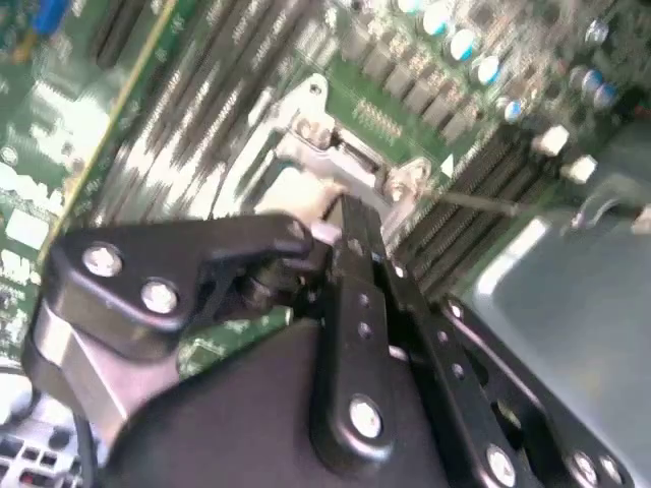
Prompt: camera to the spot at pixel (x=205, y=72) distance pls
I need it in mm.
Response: 149 millimeters or so.

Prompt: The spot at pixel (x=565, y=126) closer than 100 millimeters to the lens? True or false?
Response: false

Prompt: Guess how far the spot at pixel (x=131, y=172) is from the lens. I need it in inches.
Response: Close to 6 inches.

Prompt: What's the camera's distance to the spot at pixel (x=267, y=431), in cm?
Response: About 6 centimeters.

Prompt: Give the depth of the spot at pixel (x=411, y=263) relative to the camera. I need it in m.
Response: That's 0.20 meters.

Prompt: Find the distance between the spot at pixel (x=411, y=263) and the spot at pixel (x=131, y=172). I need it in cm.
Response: Looks like 13 centimeters.

